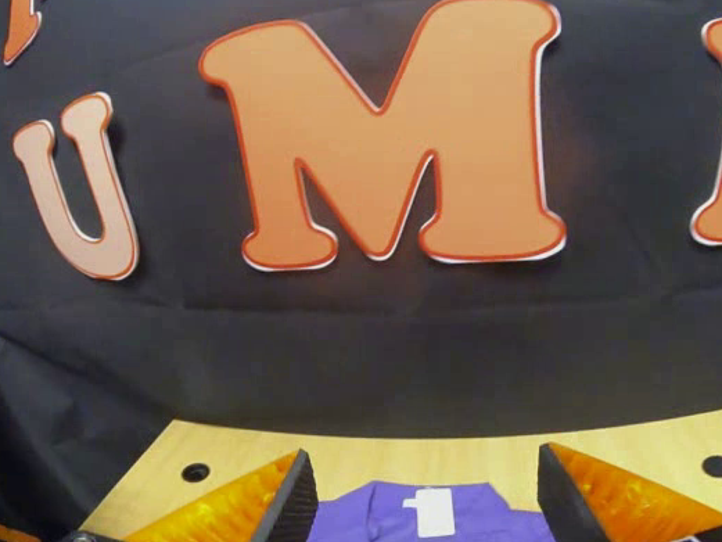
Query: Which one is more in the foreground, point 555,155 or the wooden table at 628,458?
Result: Point 555,155.
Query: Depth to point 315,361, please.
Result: 60.4 cm.
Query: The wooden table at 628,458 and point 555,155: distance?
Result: 52.1 cm.
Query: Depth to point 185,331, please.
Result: 62.3 cm.
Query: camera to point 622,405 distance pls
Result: 55.8 cm.
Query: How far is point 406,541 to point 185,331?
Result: 45.1 cm.
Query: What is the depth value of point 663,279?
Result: 42.6 cm.
